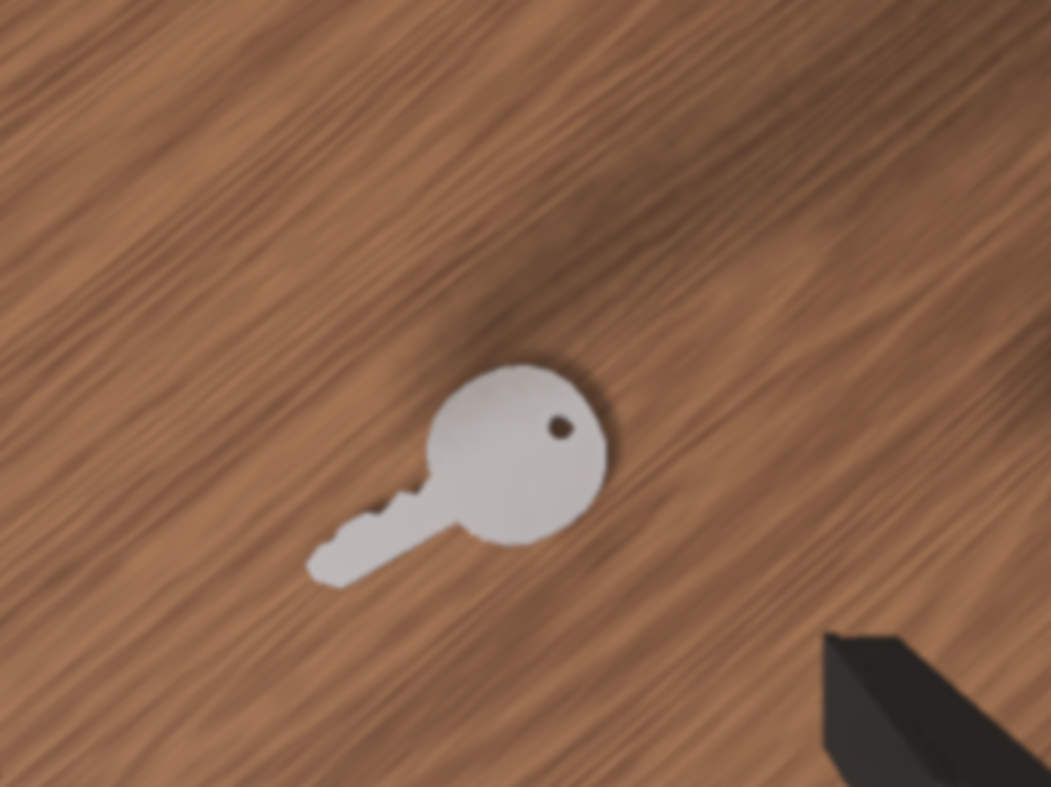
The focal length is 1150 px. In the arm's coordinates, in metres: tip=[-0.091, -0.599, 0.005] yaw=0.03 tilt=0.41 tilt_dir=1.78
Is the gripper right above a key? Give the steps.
Key: at (484, 474)
Spot straight below the gripper: (460, 693)
Gap right in the picture ≈ 0.004 m
Gap up in the picture ≈ 0.032 m
Picture right, in the arm's axes = (cos(yaw), sin(yaw)) = (cos(0.03), sin(0.03)) = (1.000, 0.030)
Picture up, in the arm's axes = (-sin(yaw), cos(yaw)) = (-0.030, 1.000)
Move = gap right * picture right + gap up * picture up = 0.004 * (1.000, 0.030) + 0.032 * (-0.030, 1.000) = (0.003, 0.032) m
Target = tip + move = (-0.091, -0.599) + (0.003, 0.032) = (-0.088, -0.567) m
Distance to move = sqrt(0.003^2 + 0.032^2) = 0.032 m
Lined up (within 0.02 m)? 0.032 >= 0.02, so no
